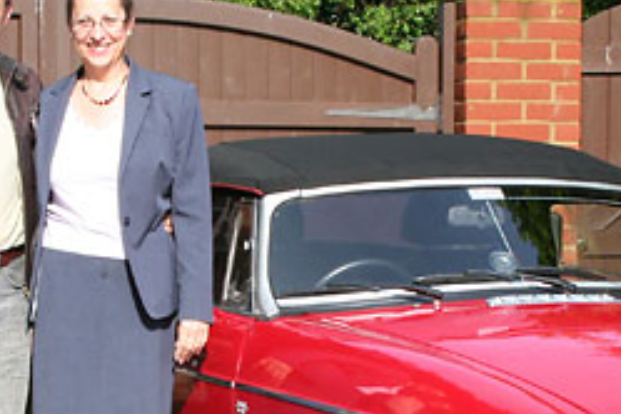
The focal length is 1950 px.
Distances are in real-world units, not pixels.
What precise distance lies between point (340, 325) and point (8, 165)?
112 centimetres

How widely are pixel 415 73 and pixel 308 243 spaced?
11.4ft

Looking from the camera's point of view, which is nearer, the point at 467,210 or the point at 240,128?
the point at 467,210

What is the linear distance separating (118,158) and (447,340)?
1.13 m

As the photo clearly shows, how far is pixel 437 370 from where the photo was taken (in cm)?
517

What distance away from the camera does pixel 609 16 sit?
9661 mm

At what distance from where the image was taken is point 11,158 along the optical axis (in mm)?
6013

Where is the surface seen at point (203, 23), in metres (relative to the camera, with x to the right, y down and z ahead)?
(-0.51, -0.87, 9.40)

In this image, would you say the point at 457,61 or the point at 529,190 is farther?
the point at 457,61

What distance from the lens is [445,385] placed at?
16.6 ft

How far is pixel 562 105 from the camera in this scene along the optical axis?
9.45 metres

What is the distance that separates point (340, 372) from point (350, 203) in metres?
0.94

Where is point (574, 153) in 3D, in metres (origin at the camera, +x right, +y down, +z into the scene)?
(0.94, -0.19, 6.89)

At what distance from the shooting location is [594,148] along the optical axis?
963 cm

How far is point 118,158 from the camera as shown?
5.81 m

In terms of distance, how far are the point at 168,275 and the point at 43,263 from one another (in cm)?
37

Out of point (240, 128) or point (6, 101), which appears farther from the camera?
point (240, 128)

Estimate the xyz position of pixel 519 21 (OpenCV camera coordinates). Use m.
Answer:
(1.01, -0.90, 9.40)

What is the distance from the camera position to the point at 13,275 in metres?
6.05

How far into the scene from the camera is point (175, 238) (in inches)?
231

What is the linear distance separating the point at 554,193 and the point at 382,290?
795 mm
